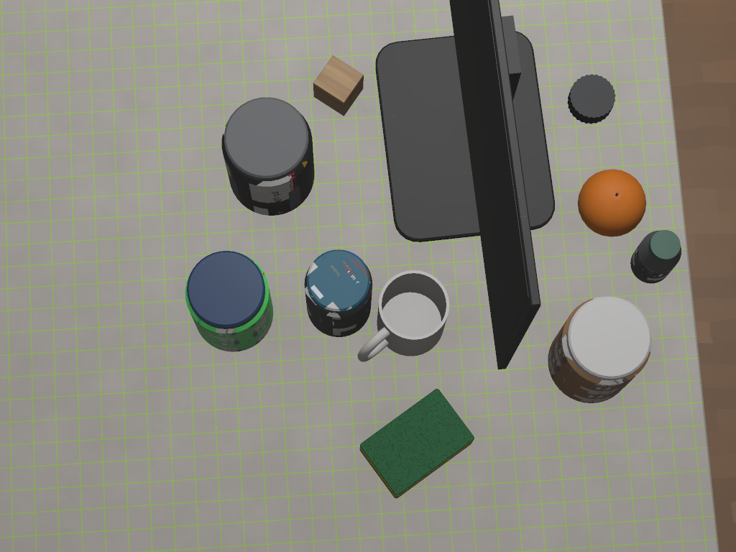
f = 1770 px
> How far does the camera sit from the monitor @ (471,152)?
1.78 m
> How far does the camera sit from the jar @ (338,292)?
1.71 m
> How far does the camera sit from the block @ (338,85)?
1.84 m
